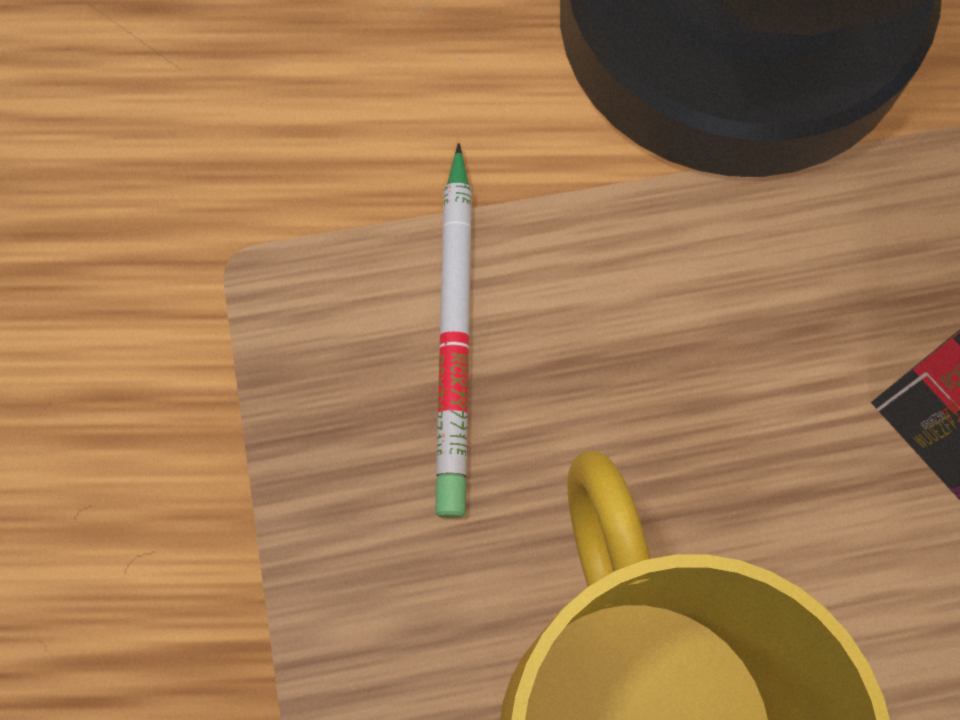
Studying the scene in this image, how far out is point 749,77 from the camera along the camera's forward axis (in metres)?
0.38

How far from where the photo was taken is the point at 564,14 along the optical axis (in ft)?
1.34

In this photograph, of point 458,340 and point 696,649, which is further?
point 458,340

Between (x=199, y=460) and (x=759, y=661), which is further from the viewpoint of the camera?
(x=199, y=460)

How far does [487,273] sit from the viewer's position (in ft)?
1.31

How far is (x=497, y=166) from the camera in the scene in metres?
0.41

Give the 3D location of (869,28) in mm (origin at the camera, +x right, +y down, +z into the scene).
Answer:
(133, -113, 389)

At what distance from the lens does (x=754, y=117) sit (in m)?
0.38

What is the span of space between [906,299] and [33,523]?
1.003ft

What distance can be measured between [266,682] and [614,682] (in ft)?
0.36

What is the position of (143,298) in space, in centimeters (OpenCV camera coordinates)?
(-11.7, -2.1, 39.7)

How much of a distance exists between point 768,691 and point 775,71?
0.662ft

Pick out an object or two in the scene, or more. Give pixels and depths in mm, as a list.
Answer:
- pen [454,344]: 380 mm

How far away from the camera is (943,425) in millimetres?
353

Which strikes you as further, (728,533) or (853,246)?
(853,246)

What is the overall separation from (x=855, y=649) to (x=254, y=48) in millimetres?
300

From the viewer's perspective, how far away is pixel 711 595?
1.010 ft

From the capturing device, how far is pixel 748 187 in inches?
16.11
